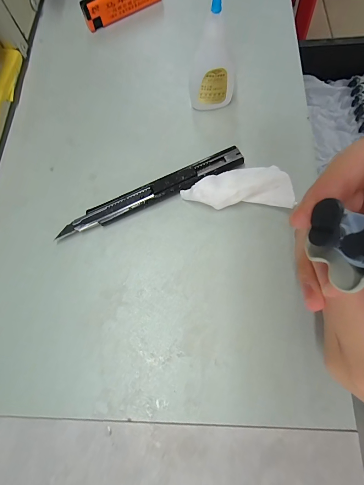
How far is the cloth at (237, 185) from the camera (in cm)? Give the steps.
Edges: (180, 192), (293, 190)
True span across the view ≈ 8.2 cm
Span in pixels = √((293 - 180)² + (192 - 190)²) = 113 px
Focal length ≈ 270 px
Distance = focal length · true span / span in pixels = 270 · 8.2 / 113 = 19.6 cm
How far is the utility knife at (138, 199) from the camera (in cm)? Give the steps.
Edges: (58, 233), (242, 153)
True span across the view ≈ 14.9 cm
Span in pixels = √((242 - 58)² + (233 - 153)²) = 201 px
Distance = focal length · true span / span in pixels = 270 · 14.9 / 201 = 20.0 cm
